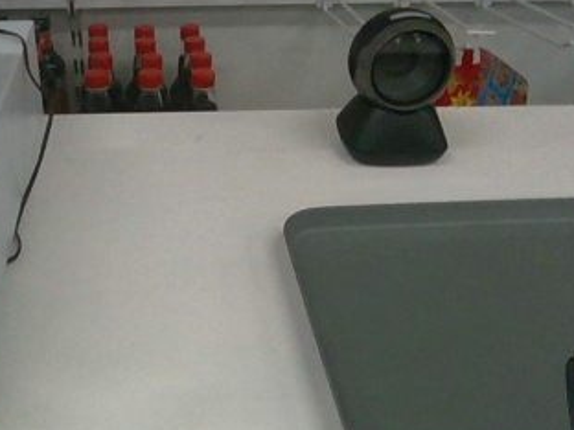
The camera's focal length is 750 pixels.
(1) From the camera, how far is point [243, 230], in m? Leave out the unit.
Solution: 0.583
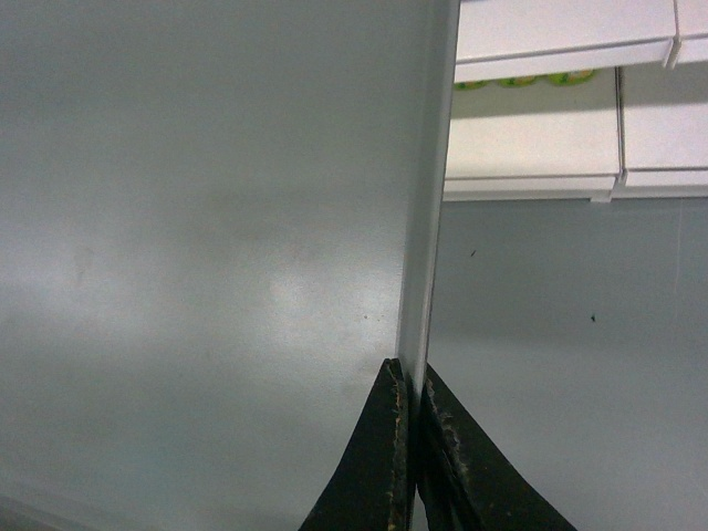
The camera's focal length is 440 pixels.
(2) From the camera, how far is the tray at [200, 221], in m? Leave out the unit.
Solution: 0.128
